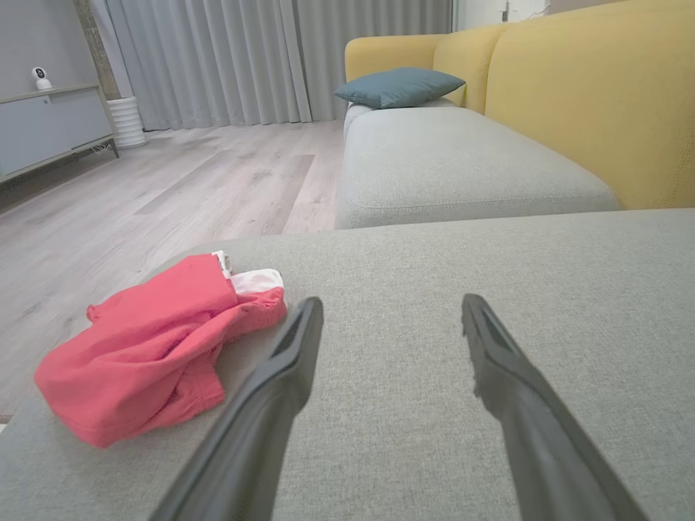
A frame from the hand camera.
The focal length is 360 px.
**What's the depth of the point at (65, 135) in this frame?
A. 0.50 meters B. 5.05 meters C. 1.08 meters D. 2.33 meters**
D.

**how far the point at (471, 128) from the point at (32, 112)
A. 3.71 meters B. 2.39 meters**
B.

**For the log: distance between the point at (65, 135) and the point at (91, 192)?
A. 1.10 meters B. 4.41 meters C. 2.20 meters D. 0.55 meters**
D.

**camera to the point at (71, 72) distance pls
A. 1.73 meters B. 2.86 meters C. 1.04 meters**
B.

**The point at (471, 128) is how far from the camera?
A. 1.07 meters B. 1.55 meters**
A.

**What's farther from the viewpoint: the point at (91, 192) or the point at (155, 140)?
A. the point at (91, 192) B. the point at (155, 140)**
B.

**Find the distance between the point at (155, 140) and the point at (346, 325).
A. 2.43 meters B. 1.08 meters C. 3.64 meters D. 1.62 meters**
C.

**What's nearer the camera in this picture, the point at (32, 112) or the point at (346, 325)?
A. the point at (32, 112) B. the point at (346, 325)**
B.

